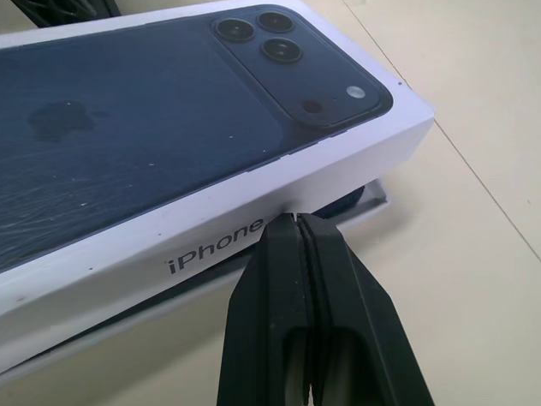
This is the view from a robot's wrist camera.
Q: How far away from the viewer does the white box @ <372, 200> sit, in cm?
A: 16.6 cm
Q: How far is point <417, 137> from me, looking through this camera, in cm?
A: 12.4 cm
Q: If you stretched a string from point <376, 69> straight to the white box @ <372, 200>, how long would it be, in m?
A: 0.063 m
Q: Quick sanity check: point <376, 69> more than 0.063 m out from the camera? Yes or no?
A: Yes
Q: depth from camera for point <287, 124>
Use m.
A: 0.104 m
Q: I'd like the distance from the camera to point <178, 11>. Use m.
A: 0.135 m
